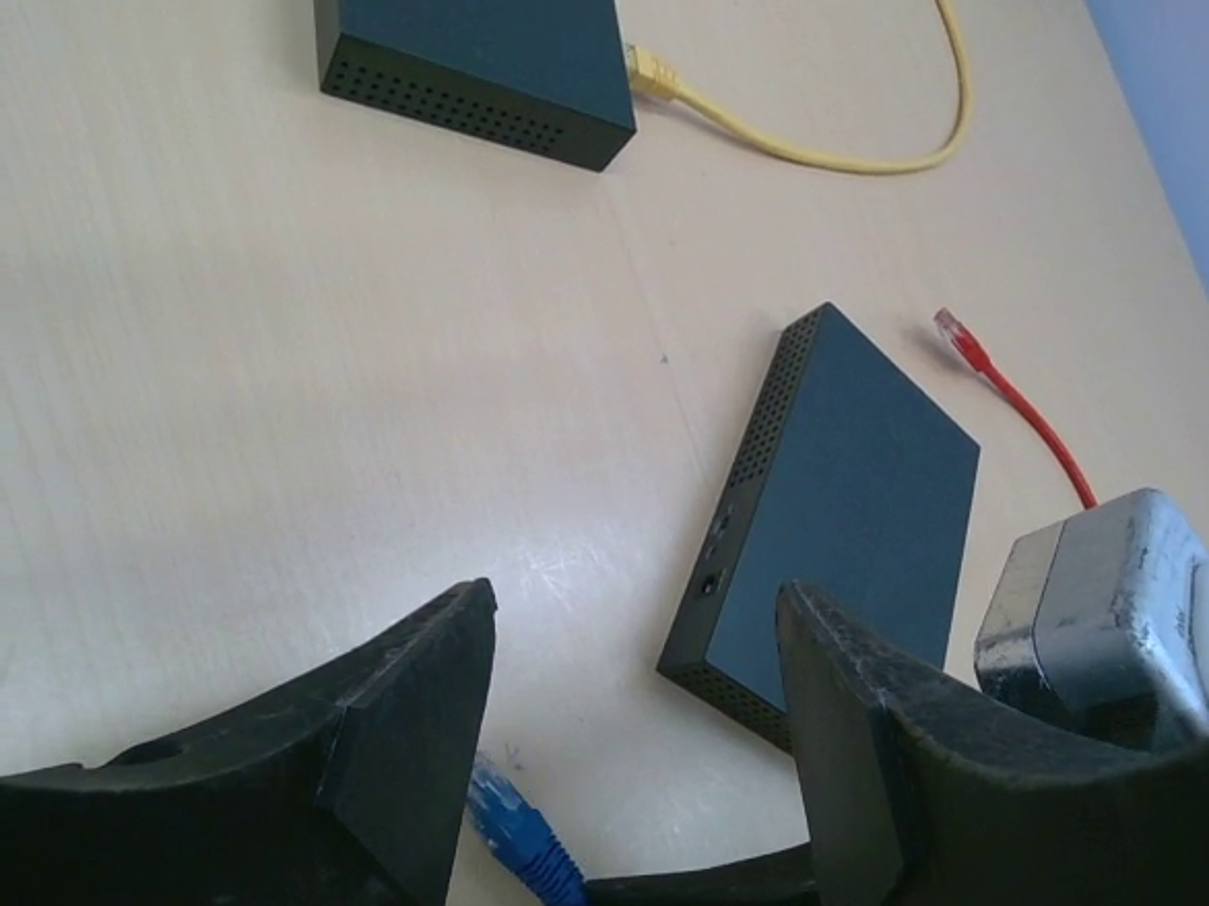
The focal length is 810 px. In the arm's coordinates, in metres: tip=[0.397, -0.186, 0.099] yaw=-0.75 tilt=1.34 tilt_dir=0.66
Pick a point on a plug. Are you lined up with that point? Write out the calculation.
Plug: at (516, 826)
Going straight down, the gripper lands at: (465, 672)
Gap right in the image ≈ 0.014 m
Gap up in the image ≈ -0.038 m
Image right, in the arm's axes = (cos(yaw), sin(yaw)) = (cos(-0.75), sin(-0.75)) = (0.732, -0.682)
Image up, in the arm's axes = (-sin(yaw), cos(yaw)) = (0.682, 0.732)
Move = gap right * image right + gap up * image up = 0.014 * (0.732, -0.682) + (-0.038) * (0.682, 0.732) = (-0.016, -0.037) m
New position = tip + move = (0.397, -0.186) + (-0.016, -0.037) = (0.381, -0.223) m
Distance to move = sqrt((-0.016)^2 + (-0.037)^2) = 0.040 m
Lined up (within 0.02 m)? 0.040 >= 0.02, so no
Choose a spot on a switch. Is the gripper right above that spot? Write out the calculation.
Switch: at (846, 516)
Going straight down, the gripper lands at: (465, 672)
Gap right in the image ≈ 0.124 m
Gap up in the image ≈ 0.065 m
Image right, in the arm's axes = (cos(yaw), sin(yaw)) = (cos(-0.75), sin(-0.75)) = (0.732, -0.682)
Image up, in the arm's axes = (-sin(yaw), cos(yaw)) = (0.682, 0.732)
Move = gap right * image right + gap up * image up = 0.124 * (0.732, -0.682) + 0.065 * (0.682, 0.732) = (0.135, -0.037) m
New position = tip + move = (0.397, -0.186) + (0.135, -0.037) = (0.532, -0.223) m
Distance to move = sqrt(0.135^2 + (-0.037)^2) = 0.140 m
Lined up (within 0.02 m)? 0.140 >= 0.02, so no
